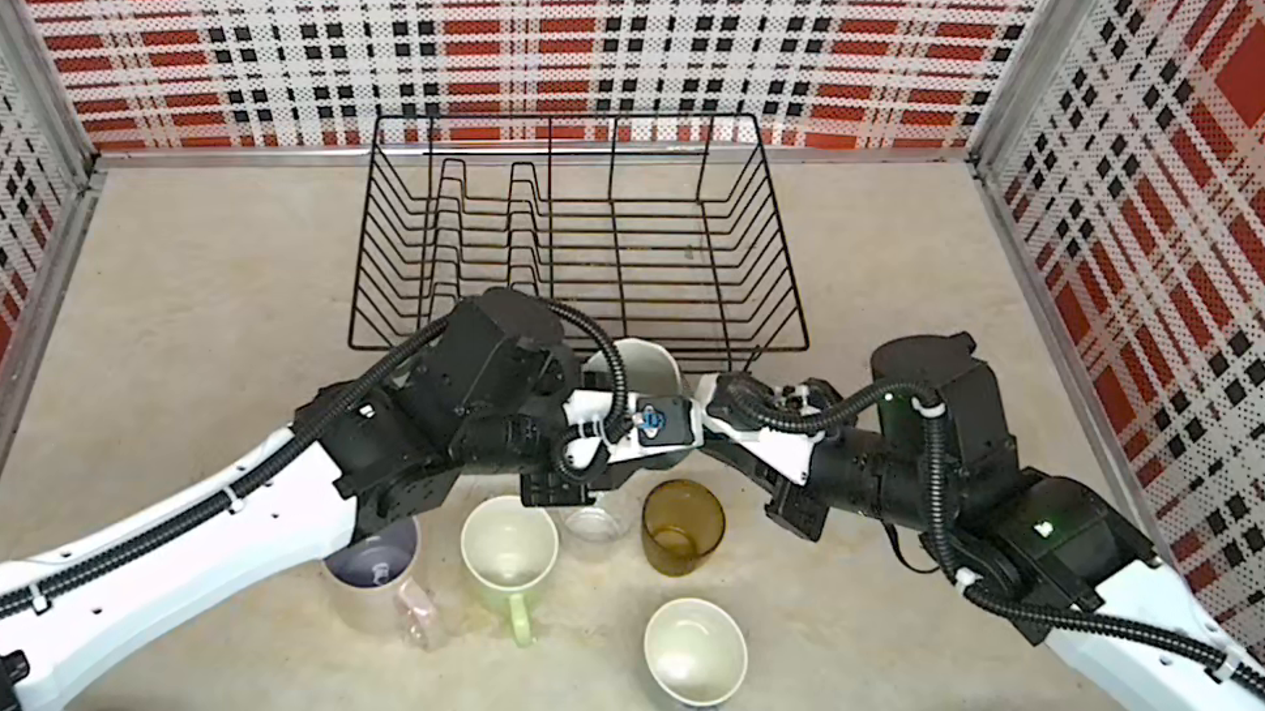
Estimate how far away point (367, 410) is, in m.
0.56
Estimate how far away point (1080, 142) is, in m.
1.09
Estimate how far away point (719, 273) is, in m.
1.10
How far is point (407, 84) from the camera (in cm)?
122.1
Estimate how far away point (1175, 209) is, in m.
0.94
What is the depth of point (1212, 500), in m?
0.89
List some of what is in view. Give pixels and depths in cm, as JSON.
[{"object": "white grey-handled mug", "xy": [696, 652], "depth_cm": 85.1}, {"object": "amber glass cup", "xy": [683, 523], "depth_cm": 90.1}]
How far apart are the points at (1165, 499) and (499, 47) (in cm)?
86.0
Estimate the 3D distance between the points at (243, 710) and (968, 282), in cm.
89.1
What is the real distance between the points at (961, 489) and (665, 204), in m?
0.67
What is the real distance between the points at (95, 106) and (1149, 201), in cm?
121.3
